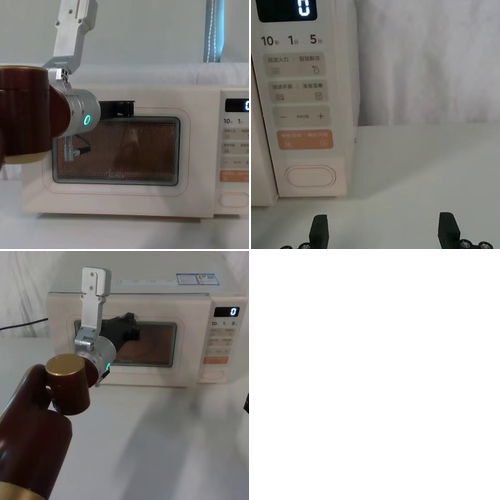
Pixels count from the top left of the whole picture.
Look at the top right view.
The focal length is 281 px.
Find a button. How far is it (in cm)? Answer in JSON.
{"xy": [311, 176], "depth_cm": 31.4}
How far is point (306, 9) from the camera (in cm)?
24.2
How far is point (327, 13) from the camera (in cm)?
24.4
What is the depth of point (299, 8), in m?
0.241
